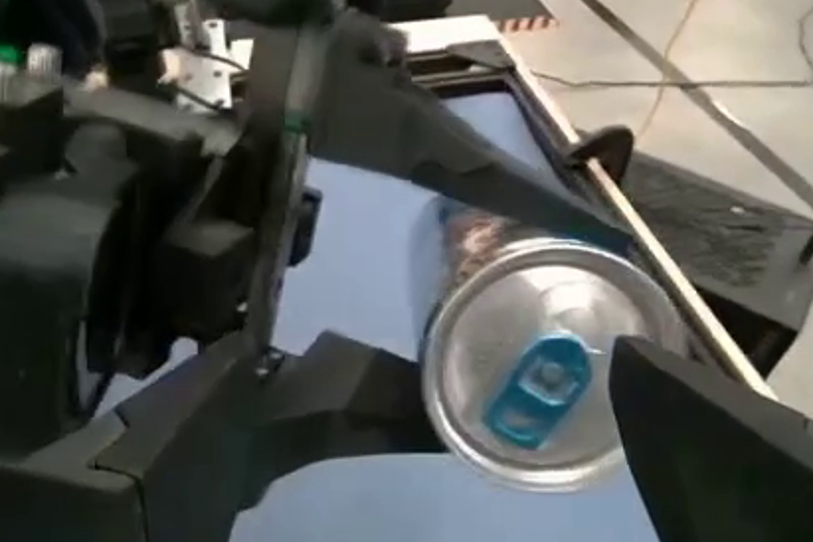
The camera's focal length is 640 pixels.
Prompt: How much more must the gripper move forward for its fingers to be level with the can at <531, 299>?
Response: 0.036m or so.

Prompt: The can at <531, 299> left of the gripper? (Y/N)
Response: N

